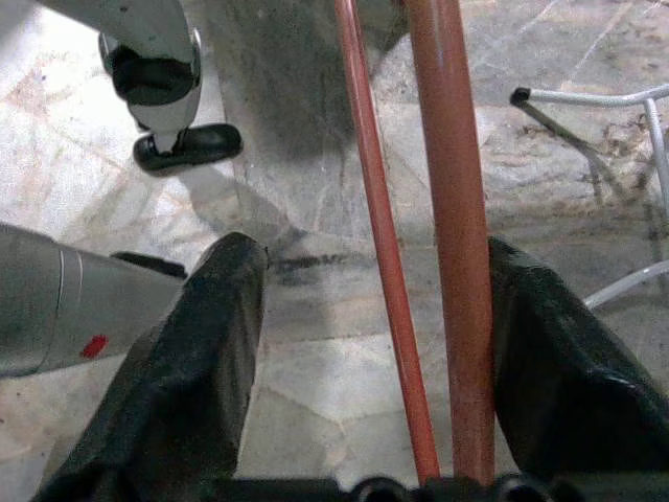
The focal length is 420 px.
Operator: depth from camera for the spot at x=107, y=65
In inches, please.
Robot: The camera is separated from the spot at x=107, y=65 by 16.4 inches.
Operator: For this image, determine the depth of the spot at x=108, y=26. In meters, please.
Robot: The spot at x=108, y=26 sits 0.334 meters from the camera.
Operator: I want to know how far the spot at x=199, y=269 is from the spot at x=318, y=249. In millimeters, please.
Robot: The spot at x=199, y=269 and the spot at x=318, y=249 are 718 millimeters apart.
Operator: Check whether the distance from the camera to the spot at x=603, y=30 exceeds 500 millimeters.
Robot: yep
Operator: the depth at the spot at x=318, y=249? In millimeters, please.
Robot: The camera sees the spot at x=318, y=249 at a depth of 797 millimeters.
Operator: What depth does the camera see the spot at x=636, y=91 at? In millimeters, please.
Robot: The camera sees the spot at x=636, y=91 at a depth of 975 millimeters.
